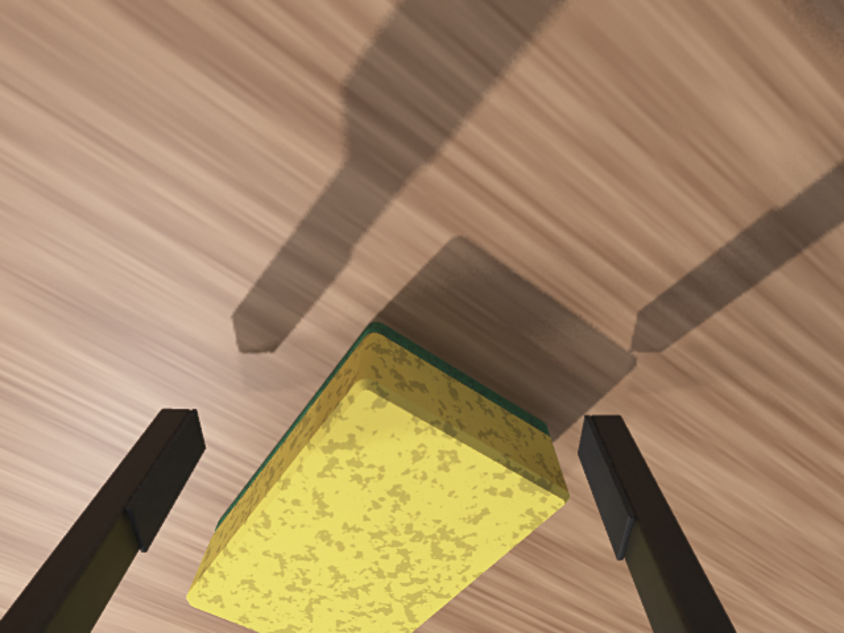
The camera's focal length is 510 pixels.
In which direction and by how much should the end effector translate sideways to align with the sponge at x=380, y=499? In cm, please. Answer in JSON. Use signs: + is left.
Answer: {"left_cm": 0.3}
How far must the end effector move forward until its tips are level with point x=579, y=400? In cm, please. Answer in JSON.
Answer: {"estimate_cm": 2.4}
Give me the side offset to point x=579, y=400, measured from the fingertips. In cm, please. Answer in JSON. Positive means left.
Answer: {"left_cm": -6.2}
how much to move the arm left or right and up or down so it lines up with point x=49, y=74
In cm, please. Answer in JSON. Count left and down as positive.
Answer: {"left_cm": 8.3, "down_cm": -9.3}
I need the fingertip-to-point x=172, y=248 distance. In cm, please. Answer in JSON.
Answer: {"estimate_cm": 8.2}
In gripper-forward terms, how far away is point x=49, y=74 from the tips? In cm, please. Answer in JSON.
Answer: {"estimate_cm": 2.0}
